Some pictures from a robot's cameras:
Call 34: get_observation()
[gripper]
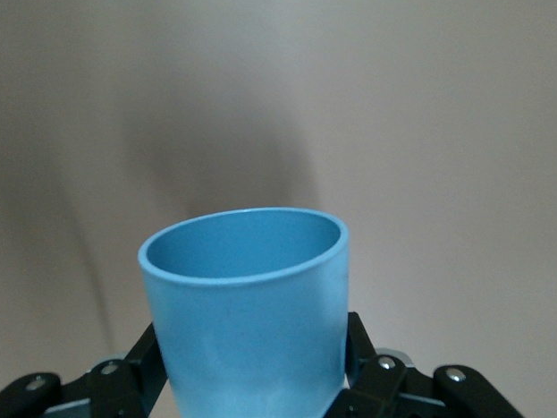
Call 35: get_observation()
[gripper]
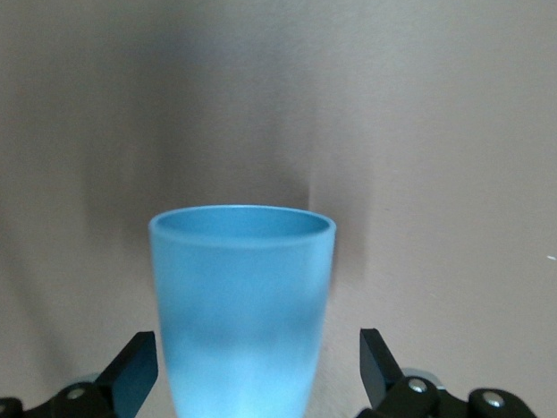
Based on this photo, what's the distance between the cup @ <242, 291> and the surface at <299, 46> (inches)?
roughly 5.5 inches

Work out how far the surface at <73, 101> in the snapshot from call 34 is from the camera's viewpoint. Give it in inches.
roughly 10.8 inches

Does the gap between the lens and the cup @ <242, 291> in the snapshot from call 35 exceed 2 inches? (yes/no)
yes

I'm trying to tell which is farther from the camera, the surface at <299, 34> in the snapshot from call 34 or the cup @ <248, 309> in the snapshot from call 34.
the surface at <299, 34> in the snapshot from call 34

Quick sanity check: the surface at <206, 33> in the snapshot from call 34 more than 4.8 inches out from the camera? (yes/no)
yes

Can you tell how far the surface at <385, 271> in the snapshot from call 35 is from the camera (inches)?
roughly 7.6 inches

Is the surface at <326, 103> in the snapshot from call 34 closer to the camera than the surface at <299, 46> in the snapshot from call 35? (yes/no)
no

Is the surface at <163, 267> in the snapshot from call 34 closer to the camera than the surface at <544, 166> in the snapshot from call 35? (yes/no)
yes

